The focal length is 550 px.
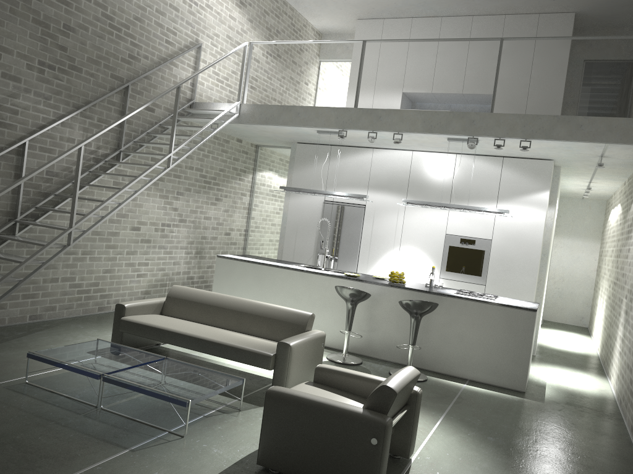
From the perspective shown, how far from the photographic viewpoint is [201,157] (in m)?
9.21

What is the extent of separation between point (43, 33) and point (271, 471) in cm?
547

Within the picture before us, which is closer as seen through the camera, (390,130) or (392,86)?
(390,130)

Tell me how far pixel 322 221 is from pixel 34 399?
5.83 m

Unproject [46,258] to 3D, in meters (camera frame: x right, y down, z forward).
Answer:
(-3.29, 0.26, 6.67)

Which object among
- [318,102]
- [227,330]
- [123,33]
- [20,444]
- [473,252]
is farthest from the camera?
[318,102]

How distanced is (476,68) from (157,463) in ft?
30.9

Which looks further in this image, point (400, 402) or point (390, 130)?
point (390, 130)

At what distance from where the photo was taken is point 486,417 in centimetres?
526

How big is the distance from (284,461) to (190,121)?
21.4ft

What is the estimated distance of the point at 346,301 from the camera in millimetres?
6671

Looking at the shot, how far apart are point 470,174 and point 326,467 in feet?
20.0

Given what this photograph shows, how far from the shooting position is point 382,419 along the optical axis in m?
3.27

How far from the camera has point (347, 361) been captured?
21.5ft

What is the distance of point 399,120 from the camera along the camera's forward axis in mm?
7394

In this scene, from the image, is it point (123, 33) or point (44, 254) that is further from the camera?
point (123, 33)

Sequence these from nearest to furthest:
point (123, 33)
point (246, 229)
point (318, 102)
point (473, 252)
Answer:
point (123, 33)
point (473, 252)
point (246, 229)
point (318, 102)

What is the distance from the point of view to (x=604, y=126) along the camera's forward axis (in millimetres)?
6397

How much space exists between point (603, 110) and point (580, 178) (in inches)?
72.2

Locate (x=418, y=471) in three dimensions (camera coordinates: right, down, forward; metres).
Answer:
(0.71, 1.65, 3.85)

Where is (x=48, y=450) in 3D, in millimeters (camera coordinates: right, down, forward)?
(-1694, 1350, 3465)

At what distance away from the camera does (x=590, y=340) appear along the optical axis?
10.9 meters

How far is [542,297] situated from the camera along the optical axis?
8602mm
